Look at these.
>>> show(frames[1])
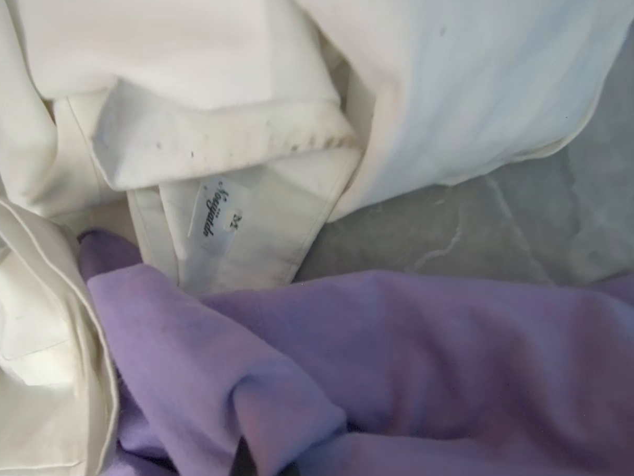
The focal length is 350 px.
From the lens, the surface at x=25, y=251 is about 11 centimetres away.
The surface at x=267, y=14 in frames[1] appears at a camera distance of 12 centimetres.
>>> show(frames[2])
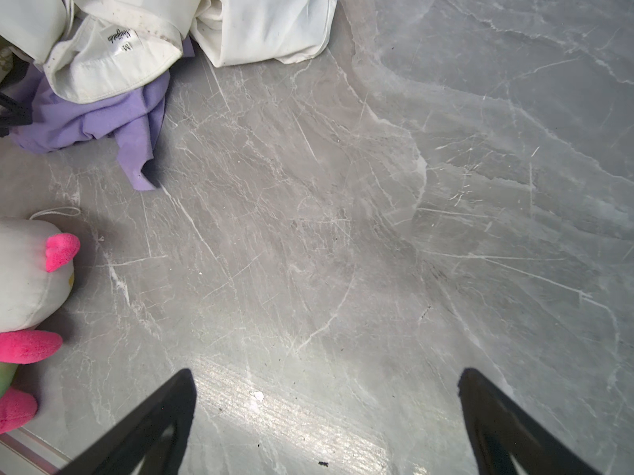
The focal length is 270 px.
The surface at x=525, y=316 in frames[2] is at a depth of 23 centimetres.
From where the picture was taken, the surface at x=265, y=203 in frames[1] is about 16 centimetres away.
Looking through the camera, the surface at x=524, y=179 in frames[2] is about 24 centimetres away.
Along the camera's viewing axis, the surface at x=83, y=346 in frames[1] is 11 centimetres out.
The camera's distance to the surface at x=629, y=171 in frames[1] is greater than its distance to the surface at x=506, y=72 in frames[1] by 6 centimetres.
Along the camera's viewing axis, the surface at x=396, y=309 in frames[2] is 25 centimetres out.
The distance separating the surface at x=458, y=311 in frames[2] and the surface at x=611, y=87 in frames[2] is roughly 25 centimetres.
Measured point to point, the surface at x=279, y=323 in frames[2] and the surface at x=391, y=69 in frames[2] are 28 centimetres apart.
